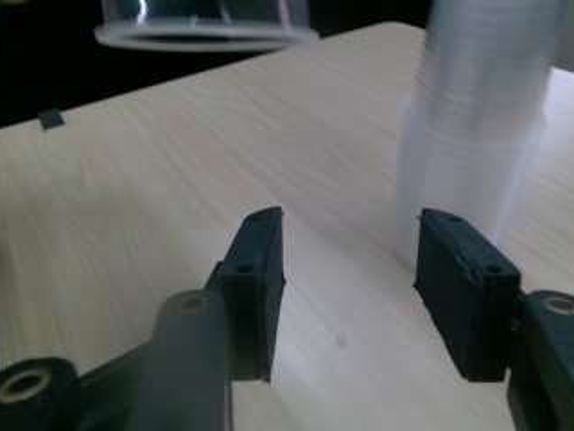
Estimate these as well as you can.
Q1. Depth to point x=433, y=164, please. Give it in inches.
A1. 7.6 inches.

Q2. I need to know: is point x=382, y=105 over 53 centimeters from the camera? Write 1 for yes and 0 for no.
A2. 0

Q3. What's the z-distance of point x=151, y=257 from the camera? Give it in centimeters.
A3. 26.7 centimeters from the camera.

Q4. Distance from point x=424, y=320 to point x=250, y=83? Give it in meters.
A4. Around 0.366 meters, point to point.

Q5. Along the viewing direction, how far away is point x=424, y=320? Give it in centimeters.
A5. It's 21.0 centimeters away.

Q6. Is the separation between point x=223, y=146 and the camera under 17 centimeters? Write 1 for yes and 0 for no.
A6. 0

